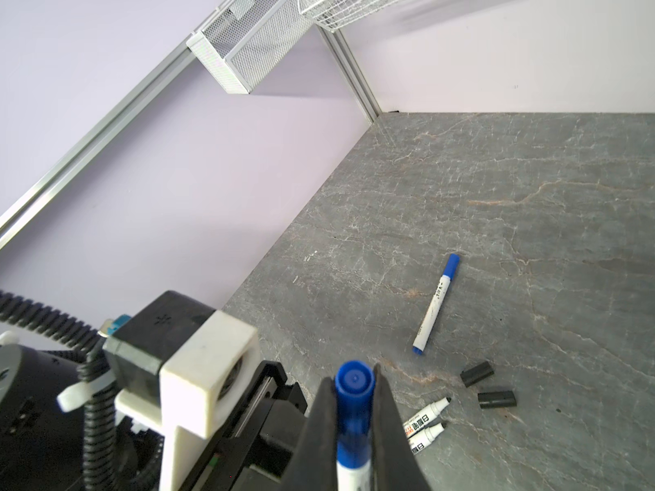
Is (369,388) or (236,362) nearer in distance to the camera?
(369,388)

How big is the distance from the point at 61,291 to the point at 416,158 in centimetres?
74.9

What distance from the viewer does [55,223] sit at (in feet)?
1.816

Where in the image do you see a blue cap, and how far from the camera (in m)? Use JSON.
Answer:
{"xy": [452, 266], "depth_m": 0.375}

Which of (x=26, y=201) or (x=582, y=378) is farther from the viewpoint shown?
(x=26, y=201)

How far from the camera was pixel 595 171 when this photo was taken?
328mm

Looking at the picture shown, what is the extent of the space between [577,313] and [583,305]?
0.033ft

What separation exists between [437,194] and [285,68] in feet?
1.485

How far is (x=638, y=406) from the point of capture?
0.216 meters

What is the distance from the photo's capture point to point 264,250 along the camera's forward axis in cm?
75.7

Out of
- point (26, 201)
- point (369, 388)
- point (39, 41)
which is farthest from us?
point (26, 201)

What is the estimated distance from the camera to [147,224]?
24.28 inches

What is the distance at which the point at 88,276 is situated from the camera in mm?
603

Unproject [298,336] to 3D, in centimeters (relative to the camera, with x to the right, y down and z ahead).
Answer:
(-4.9, 15.1, 50.3)

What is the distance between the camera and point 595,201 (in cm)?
31.1

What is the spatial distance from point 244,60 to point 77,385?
1.581ft

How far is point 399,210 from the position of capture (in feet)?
1.676

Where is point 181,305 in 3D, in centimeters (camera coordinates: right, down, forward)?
(-6.0, 2.3, 12.3)
